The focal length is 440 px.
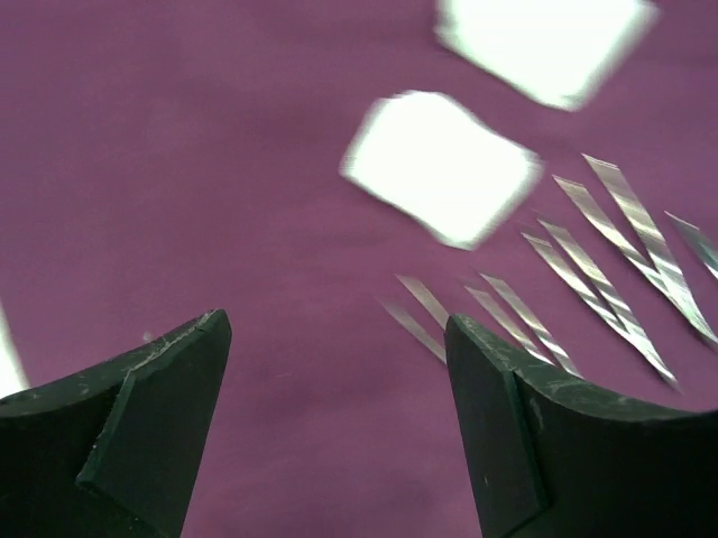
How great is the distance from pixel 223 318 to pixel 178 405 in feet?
0.14

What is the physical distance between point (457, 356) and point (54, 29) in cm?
28.4

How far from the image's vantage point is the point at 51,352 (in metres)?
0.26

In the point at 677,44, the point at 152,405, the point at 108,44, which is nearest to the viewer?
the point at 152,405

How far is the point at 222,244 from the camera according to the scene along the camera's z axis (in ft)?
0.78

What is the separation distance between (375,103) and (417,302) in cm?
10.2

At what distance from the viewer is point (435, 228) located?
0.701ft

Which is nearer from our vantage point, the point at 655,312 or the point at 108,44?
the point at 655,312

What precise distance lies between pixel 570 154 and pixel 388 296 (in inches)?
4.34

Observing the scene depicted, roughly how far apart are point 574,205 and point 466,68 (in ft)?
0.28

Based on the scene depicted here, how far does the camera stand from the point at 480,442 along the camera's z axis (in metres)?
0.11

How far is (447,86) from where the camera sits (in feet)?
0.71

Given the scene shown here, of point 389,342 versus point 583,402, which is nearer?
point 583,402

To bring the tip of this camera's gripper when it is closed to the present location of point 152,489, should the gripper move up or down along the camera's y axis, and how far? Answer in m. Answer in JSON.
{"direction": "down", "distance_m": 0.031}

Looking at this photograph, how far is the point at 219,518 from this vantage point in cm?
24.0

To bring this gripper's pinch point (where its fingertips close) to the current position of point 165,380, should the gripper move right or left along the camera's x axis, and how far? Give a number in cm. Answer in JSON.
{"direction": "left", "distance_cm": 3.8}

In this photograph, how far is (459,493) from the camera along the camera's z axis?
0.22 m

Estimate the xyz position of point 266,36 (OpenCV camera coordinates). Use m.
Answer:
(-0.044, -0.124, 0.229)

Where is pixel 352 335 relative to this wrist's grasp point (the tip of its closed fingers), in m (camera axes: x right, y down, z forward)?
(0.007, 0.015, 0.077)

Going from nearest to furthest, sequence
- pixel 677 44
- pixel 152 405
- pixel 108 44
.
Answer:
pixel 152 405, pixel 677 44, pixel 108 44

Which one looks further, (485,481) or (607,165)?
(607,165)

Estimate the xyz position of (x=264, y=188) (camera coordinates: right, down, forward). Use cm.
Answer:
(-4.5, -4.4, 23.2)

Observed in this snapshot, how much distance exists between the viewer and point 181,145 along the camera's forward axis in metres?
0.24

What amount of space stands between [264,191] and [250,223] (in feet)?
0.06

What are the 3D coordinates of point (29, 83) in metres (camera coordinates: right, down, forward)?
(-0.186, -0.110, 0.252)

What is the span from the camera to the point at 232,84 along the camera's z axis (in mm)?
233

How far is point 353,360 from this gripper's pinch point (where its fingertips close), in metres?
0.08
